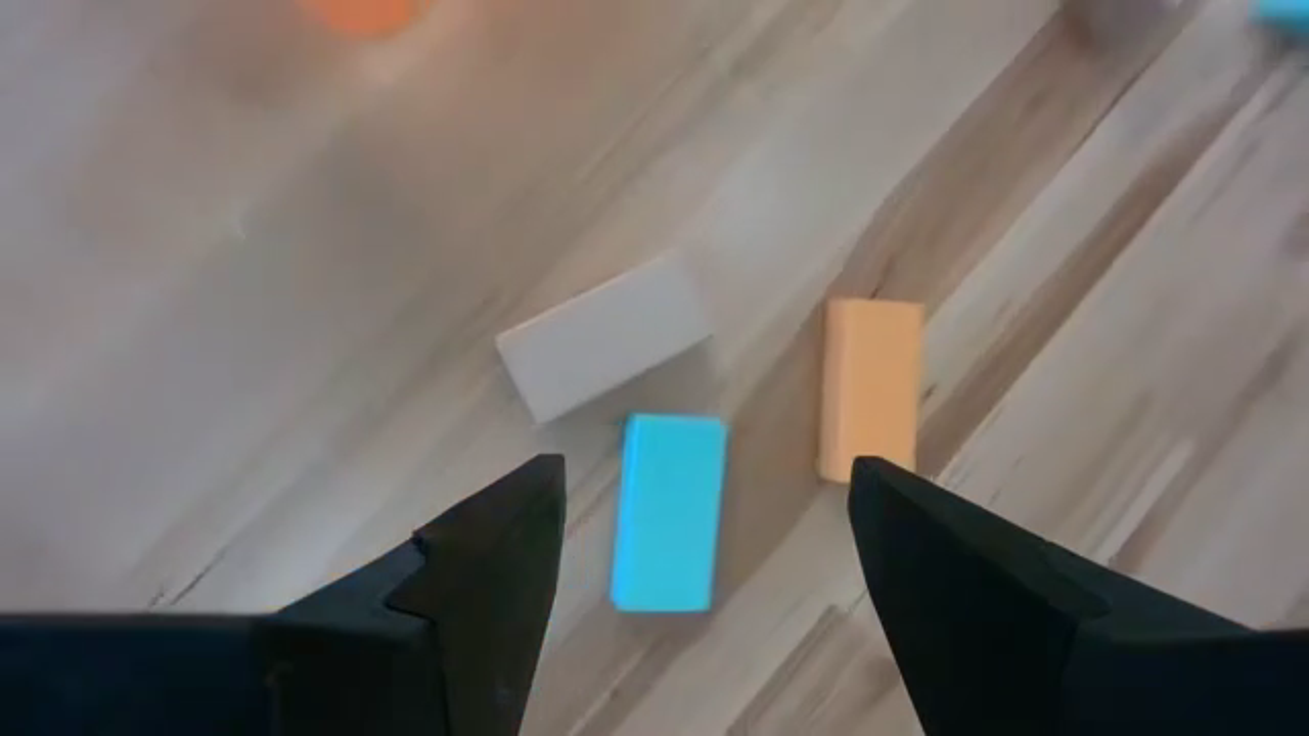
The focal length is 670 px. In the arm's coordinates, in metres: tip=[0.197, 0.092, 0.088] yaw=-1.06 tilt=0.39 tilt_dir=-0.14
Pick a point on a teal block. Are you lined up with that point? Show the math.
Teal block: pixel (675, 446)
Going straight down, the gripper lands at: (613, 422)
Offset right in the picture: about 0.018 m
Offset up in the picture: about -0.007 m
Picture right, in the arm's axes = (cos(yaw), sin(yaw)) = (cos(-1.06), sin(-1.06)) = (0.489, -0.872)
Picture up, in the arm's axes = (-sin(yaw), cos(yaw)) = (0.872, 0.489)
Move = offset right * picture right + offset up * picture up = 0.018 * (0.489, -0.872) + (-0.007) * (0.872, 0.489) = (0.003, -0.019) m
New position = tip + move = (0.197, 0.092) + (0.003, -0.019) = (0.200, 0.073) m
Distance to move = sqrt(0.003^2 + (-0.019)^2) = 0.019 m
Lined up (within 0.02 m)? 0.019 < 0.02, so yes
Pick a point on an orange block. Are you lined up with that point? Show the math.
Orange block: pixel (874, 328)
Going straight down, the gripper lands at: (613, 422)
Offset right in the picture: about 0.085 m
Offset up in the picture: about 0.030 m
Picture right, in the arm's axes = (cos(yaw), sin(yaw)) = (cos(-1.06), sin(-1.06)) = (0.489, -0.872)
Picture up, in the arm's axes = (-sin(yaw), cos(yaw)) = (0.872, 0.489)
Move = offset right * picture right + offset up * picture up = 0.085 * (0.489, -0.872) + 0.030 * (0.872, 0.489) = (0.068, -0.059) m
New position = tip + move = (0.197, 0.092) + (0.068, -0.059) = (0.265, 0.033) m
Distance to move = sqrt(0.068^2 + (-0.059)^2) = 0.090 m
Lined up (within 0.02 m)? 0.090 >= 0.02, so no
